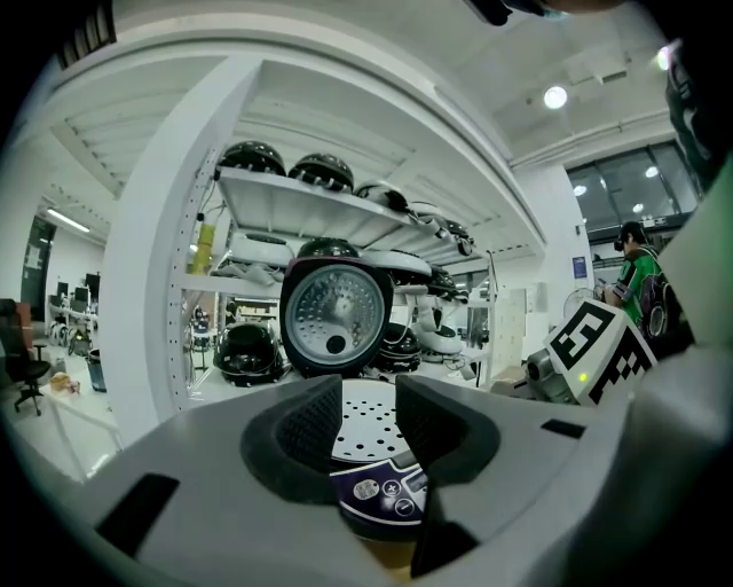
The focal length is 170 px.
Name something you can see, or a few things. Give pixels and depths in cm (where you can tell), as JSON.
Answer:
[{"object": "lid", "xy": [336, 315], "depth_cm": 38.7}, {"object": "control panel", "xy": [384, 493]}]

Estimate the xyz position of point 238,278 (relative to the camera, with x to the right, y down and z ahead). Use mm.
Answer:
(-438, -44, 504)

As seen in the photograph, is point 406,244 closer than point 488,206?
Yes

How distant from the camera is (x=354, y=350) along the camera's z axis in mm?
410

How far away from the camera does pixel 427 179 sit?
177.8cm

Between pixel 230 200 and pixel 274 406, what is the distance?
968 millimetres

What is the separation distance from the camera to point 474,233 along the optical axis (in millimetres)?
2778

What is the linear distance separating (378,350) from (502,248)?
4649mm

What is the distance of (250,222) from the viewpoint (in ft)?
2.99

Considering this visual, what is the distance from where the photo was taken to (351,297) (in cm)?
39.4

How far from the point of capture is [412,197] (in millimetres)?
2147

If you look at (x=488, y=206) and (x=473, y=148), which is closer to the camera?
(x=473, y=148)

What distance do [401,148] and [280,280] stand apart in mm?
1670

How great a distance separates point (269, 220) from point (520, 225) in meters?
3.07

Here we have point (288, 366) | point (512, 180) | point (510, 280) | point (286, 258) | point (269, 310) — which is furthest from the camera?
point (269, 310)

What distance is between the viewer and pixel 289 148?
1.32 m

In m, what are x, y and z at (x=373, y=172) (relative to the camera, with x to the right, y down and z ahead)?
(0.059, -1.327, 1.719)

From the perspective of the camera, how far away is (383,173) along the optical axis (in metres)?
1.73
